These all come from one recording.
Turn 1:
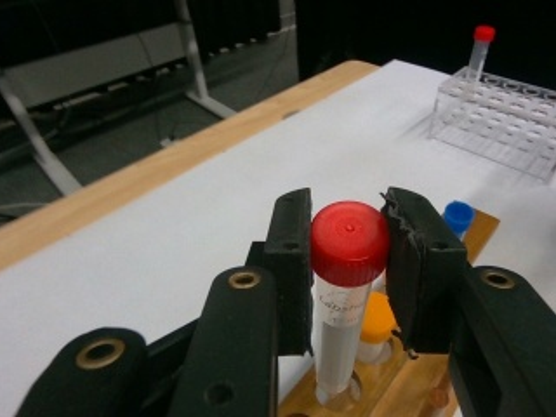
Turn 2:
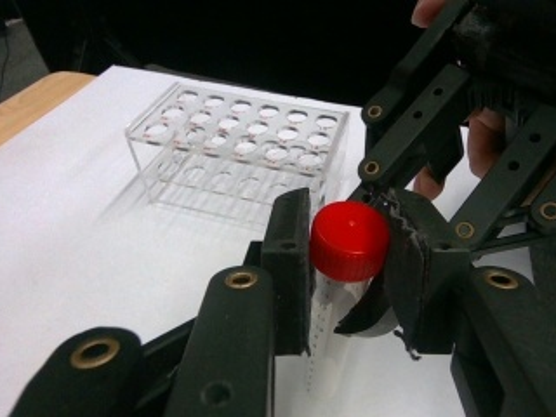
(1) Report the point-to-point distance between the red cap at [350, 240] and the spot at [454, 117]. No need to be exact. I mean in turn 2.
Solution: ~7 cm
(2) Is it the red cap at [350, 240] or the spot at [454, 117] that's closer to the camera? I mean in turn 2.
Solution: the red cap at [350, 240]
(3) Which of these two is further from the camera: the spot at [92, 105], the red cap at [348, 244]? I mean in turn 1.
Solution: the spot at [92, 105]
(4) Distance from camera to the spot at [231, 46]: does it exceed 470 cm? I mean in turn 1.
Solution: no
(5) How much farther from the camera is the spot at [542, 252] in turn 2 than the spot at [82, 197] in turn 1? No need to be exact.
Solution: 54 cm
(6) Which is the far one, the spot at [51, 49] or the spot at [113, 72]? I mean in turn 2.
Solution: the spot at [51, 49]
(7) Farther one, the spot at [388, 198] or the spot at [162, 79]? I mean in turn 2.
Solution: the spot at [162, 79]
